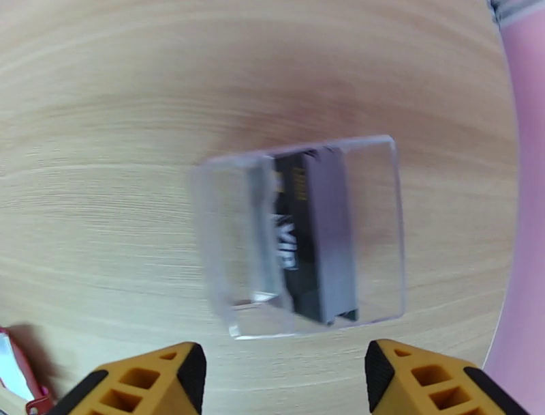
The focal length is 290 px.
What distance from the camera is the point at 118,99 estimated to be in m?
0.176

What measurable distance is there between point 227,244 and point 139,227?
0.066 meters

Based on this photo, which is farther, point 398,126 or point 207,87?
point 398,126

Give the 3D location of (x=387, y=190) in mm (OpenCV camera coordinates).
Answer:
(81, -18, 211)

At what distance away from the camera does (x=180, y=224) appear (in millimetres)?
192

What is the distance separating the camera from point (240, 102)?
0.190 metres

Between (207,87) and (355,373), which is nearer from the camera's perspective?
(207,87)

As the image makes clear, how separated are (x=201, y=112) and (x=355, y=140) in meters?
0.113

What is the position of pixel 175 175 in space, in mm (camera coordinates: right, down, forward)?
(-74, -27, 188)

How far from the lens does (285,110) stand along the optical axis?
0.641 ft

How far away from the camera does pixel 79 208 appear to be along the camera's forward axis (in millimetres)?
178

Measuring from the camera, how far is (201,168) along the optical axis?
191 mm

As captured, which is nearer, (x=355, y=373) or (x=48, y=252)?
(x=48, y=252)

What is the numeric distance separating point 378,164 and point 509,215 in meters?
0.182

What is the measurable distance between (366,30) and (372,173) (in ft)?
0.416

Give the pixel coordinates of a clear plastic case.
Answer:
[300, 235]

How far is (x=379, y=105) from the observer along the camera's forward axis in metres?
0.205

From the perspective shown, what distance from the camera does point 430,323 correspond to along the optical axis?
22.9 cm
